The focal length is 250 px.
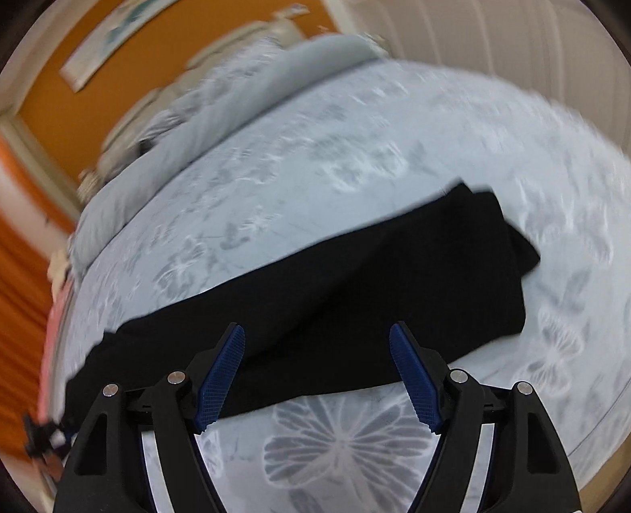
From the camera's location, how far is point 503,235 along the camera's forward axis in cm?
16.5

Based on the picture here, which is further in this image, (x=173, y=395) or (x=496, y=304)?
(x=496, y=304)

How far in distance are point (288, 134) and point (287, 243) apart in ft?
1.073

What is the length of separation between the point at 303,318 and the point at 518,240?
20.4 cm

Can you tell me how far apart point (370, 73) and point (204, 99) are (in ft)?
2.770

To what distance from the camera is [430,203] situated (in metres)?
0.224

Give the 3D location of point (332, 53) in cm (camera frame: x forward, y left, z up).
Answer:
(62.3, -5.6, 67.3)

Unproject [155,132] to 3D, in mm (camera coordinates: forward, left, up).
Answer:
(1066, 900, 704)

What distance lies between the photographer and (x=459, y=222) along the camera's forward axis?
0.639 feet

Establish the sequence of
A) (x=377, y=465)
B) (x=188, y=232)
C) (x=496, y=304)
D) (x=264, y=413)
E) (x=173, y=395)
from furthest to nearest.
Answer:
(x=188, y=232) > (x=264, y=413) > (x=496, y=304) > (x=377, y=465) > (x=173, y=395)

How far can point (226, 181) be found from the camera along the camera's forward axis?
501 mm

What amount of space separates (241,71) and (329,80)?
63.6 centimetres

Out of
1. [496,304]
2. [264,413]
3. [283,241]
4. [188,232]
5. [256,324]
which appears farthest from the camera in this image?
[188,232]

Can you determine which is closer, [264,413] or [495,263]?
[495,263]

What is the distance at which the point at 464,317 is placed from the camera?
0.519ft

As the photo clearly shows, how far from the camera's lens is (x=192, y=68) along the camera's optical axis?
3.978 feet

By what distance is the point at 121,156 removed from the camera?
101.8cm

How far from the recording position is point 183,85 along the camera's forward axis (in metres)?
1.247

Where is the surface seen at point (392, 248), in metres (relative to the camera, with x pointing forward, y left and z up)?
(0.216, -0.068, 0.007)

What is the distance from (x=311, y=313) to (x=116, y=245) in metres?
0.977

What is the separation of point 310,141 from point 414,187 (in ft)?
0.831

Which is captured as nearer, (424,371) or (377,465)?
(424,371)

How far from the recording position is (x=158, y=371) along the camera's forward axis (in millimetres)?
254
